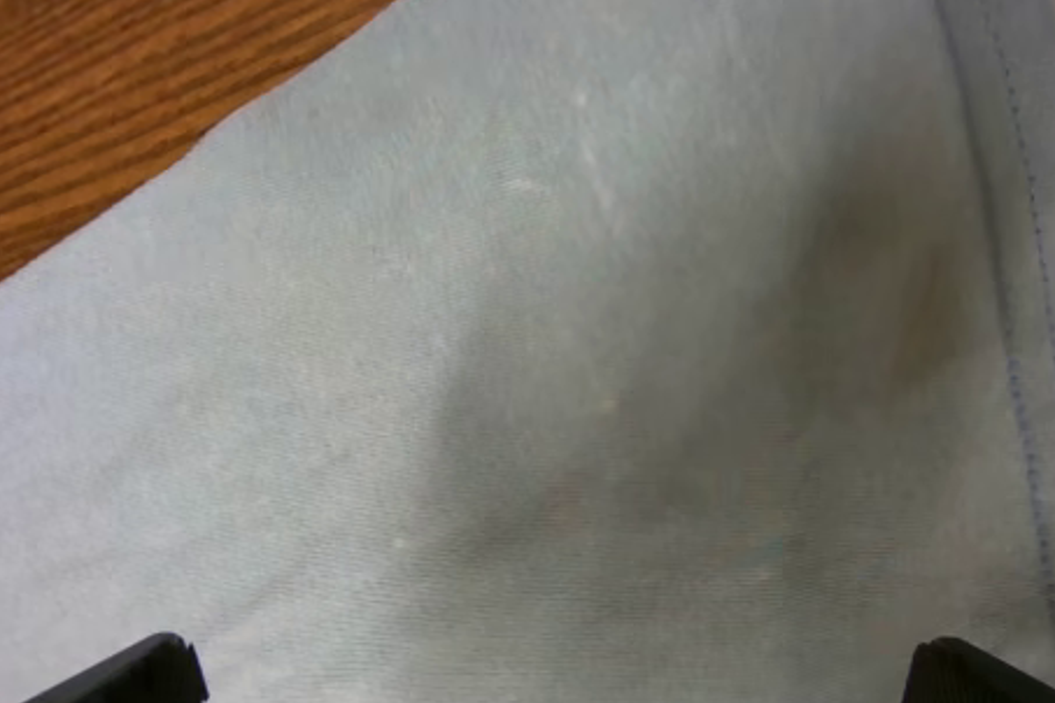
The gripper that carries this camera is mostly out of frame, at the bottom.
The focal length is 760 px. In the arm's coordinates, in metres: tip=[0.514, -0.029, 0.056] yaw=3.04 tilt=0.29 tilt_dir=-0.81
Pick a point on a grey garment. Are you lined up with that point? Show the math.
Grey garment: pixel (597, 387)
Where the gripper would land: (618, 506)
Gap right in the picture ≈ -0.004 m
Gap up in the picture ≈ 0.024 m
Picture right, in the arm's axes = (cos(yaw), sin(yaw)) = (cos(3.04), sin(3.04)) = (-0.995, 0.101)
Picture up, in the arm's axes = (-sin(yaw), cos(yaw)) = (-0.101, -0.995)
Move = gap right × picture right + gap up × picture up = -0.004 × (-0.995, 0.101) + 0.024 × (-0.101, -0.995) = (0.002, -0.024) m
Goal = tip + move = (0.514, -0.029) + (0.002, -0.024) = (0.516, -0.053) m
Length of the move = √(0.002² + (-0.024)²) = 0.024 m
Lined up (within 0.02 m)? 0.024 ≥ 0.02, so no
